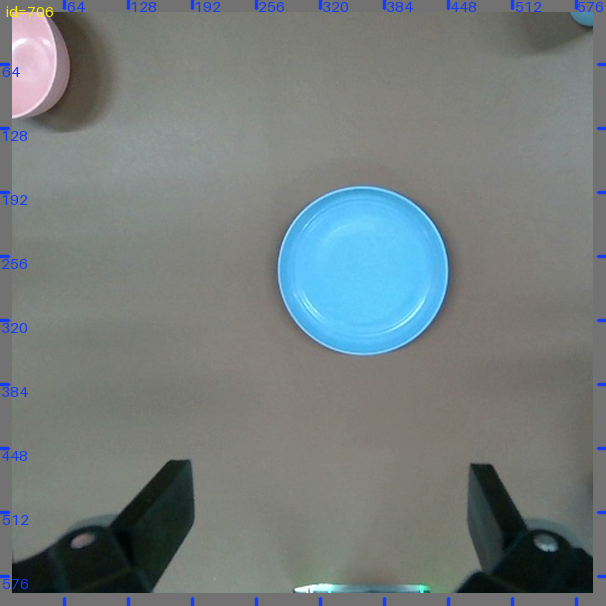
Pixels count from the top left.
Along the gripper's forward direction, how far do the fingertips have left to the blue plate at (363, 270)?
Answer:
41.4 cm
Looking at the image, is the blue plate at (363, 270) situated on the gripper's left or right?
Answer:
Right
